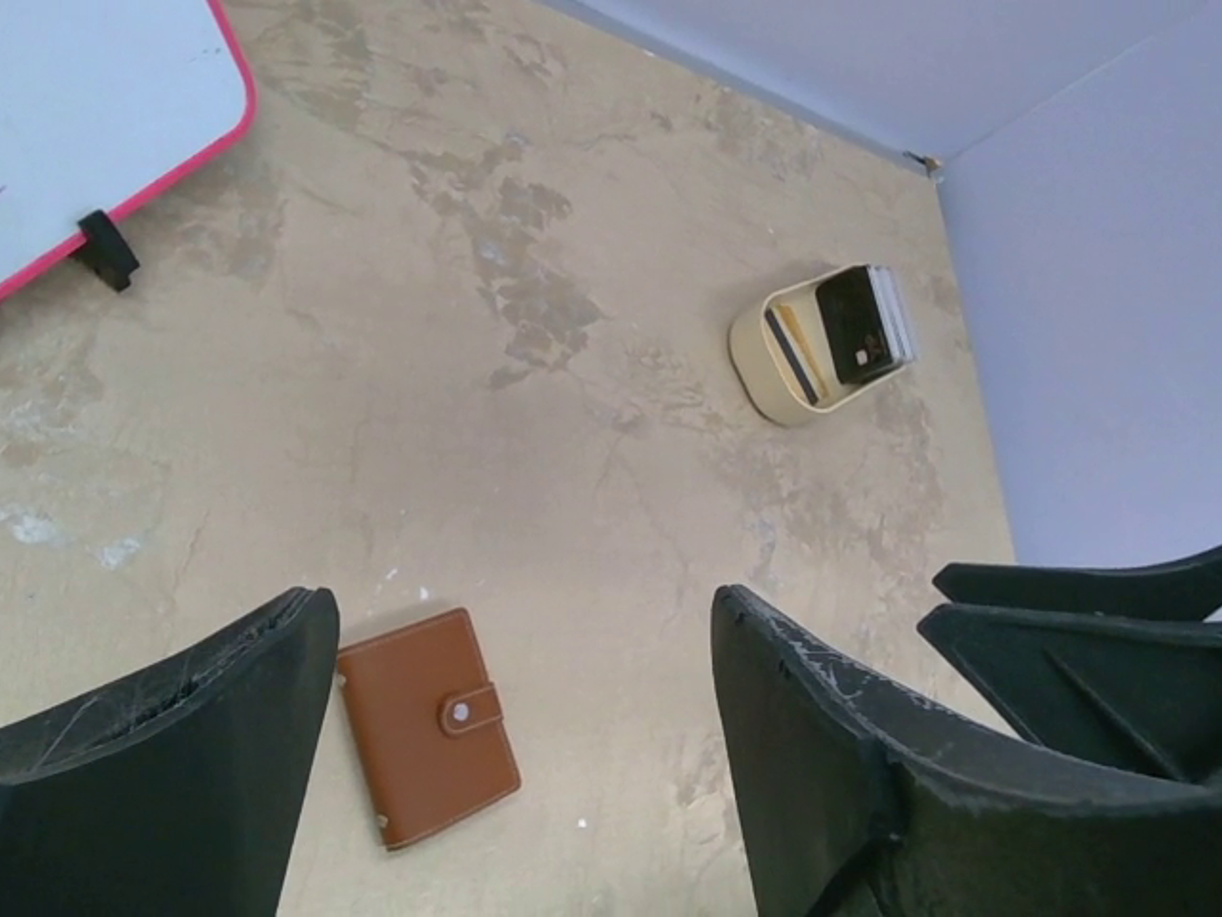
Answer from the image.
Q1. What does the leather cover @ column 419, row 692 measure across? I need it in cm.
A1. Roughly 7.9 centimeters.

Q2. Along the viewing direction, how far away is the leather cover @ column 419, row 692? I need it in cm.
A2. Roughly 42.8 centimeters.

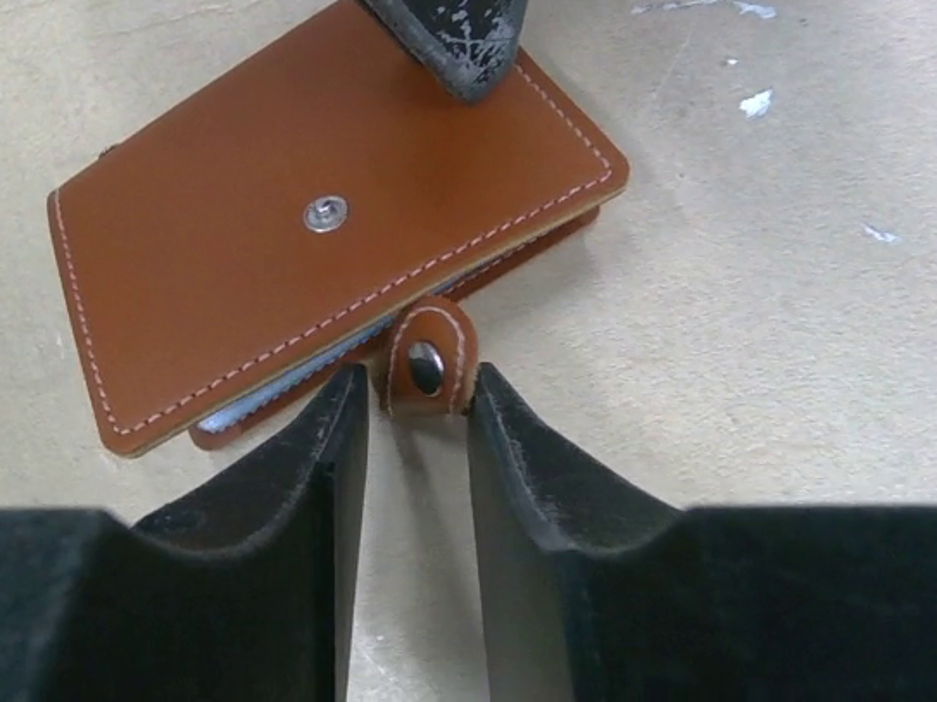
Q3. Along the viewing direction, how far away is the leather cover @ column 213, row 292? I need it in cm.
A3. Roughly 14.6 centimeters.

